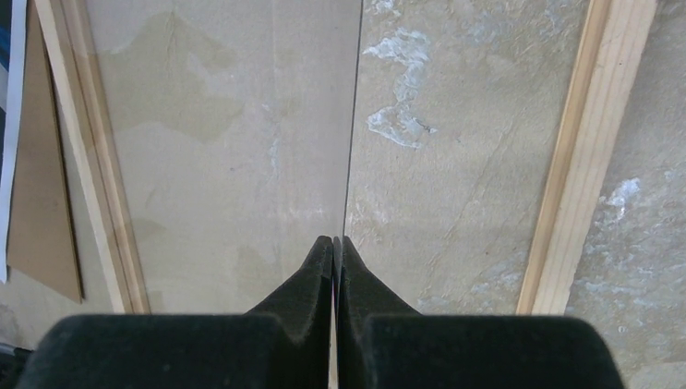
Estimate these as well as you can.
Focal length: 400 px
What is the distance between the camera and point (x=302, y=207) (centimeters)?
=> 25.9 cm
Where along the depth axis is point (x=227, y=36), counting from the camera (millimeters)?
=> 236 mm
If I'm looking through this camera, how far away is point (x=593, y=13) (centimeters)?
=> 16.6 cm
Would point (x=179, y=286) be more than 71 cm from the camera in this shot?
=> no
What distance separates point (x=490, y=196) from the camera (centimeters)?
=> 21.2 cm
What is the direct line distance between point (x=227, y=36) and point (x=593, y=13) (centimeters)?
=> 18.5 cm
